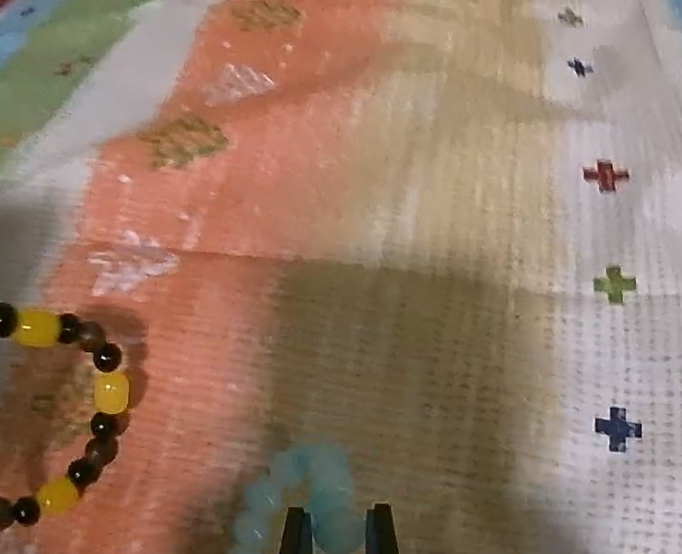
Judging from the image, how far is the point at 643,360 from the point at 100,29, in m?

0.417

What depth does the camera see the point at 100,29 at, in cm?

38.8

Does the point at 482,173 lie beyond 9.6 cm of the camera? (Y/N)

Y

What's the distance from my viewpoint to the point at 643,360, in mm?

180

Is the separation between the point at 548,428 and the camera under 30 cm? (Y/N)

Y

